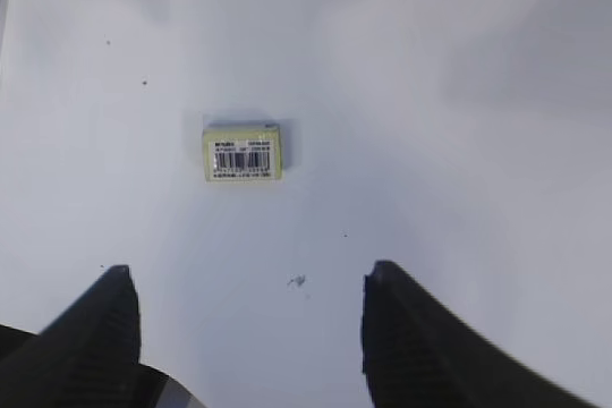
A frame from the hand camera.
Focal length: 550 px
How much more forward travel do the fingers need to be level with the eraser in millimetres? Roughly is fine. Say it as you would aloud.
Answer: one hundred ten millimetres
